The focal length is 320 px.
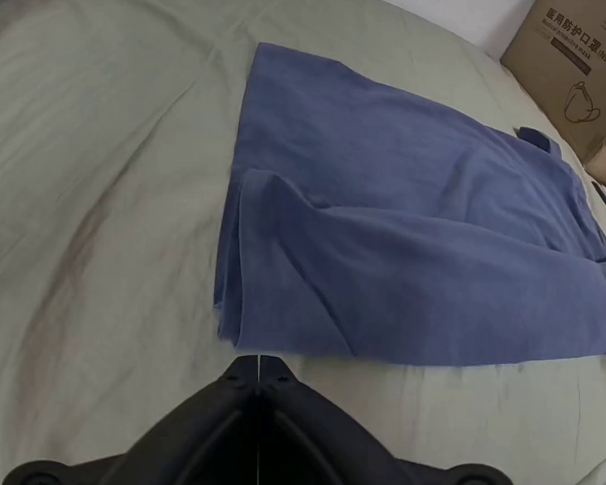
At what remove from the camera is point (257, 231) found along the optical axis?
19.0 centimetres

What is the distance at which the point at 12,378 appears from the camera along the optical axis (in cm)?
10.4

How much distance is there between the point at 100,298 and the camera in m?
0.145

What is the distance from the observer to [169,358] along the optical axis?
0.473ft

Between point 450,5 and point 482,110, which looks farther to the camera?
point 450,5

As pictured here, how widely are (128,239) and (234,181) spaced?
0.084 m

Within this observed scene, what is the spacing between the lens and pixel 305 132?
270 mm

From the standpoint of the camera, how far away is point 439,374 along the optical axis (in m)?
0.188

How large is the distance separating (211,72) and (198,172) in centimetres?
14.3

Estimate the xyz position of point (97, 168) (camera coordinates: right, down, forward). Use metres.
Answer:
(-0.141, -0.050, 0.184)

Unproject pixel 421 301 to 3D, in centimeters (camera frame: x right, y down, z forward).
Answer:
(8.1, 4.1, 20.7)

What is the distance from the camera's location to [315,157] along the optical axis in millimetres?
254

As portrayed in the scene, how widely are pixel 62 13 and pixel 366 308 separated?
21.45 inches

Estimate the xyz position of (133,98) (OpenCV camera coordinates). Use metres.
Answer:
(-0.145, -0.126, 0.230)

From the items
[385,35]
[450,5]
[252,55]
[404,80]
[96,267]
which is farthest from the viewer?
[450,5]

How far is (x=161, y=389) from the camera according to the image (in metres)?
0.135

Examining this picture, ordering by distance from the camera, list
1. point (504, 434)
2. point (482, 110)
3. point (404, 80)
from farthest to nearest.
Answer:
1. point (482, 110)
2. point (404, 80)
3. point (504, 434)

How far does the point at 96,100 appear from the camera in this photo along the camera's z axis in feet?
0.708

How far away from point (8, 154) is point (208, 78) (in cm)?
19.8

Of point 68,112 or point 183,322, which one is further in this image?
point 68,112

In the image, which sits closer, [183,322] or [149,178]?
[183,322]

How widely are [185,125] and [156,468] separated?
0.784ft

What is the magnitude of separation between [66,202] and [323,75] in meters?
0.305
